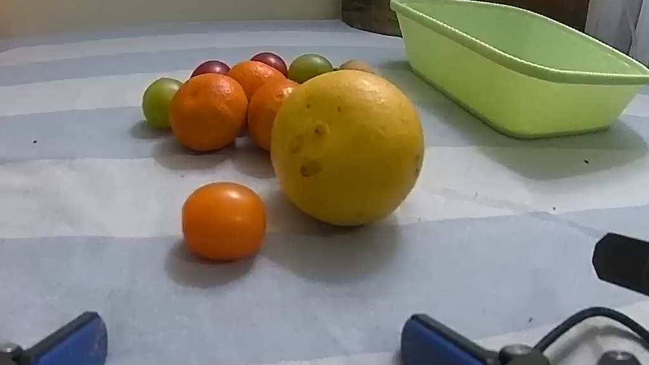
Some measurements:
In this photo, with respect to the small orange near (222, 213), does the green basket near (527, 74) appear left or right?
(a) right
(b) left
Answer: a
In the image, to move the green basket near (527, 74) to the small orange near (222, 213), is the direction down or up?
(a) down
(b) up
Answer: a
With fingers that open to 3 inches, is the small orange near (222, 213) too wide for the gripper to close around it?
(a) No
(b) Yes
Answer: a
